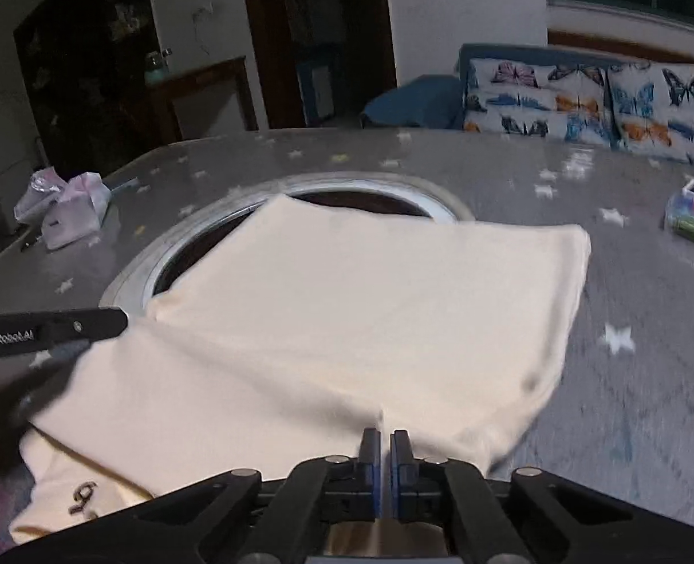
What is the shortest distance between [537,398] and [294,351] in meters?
0.133

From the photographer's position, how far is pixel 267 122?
8.484 feet

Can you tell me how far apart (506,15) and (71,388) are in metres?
2.187

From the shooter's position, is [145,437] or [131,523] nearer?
[131,523]

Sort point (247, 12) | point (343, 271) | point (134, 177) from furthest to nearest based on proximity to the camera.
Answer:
point (247, 12), point (134, 177), point (343, 271)

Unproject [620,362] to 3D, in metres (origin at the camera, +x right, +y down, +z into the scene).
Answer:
(0.146, 0.039, 0.190)

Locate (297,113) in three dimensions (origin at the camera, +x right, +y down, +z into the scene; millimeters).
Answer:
(-349, -1156, 2734)

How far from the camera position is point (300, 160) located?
539 mm

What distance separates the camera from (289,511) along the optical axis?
0.232 ft

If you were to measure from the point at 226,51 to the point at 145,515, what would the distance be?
2876mm

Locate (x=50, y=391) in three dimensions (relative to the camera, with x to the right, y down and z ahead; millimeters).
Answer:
(-197, 63, 223)

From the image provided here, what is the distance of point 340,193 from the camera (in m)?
0.426

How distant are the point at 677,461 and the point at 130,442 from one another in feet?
0.854

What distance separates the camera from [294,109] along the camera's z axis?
2.700 meters

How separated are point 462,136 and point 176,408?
49.0 centimetres

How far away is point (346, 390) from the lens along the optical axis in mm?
197

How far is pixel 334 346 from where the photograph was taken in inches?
9.29

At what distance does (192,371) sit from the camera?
213mm

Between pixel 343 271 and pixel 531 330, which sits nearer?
pixel 531 330

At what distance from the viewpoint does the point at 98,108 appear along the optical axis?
309.5 cm

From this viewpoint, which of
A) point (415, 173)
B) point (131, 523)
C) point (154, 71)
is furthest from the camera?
point (154, 71)

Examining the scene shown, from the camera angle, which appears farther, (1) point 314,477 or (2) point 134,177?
(2) point 134,177

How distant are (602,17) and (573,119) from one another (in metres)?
0.974
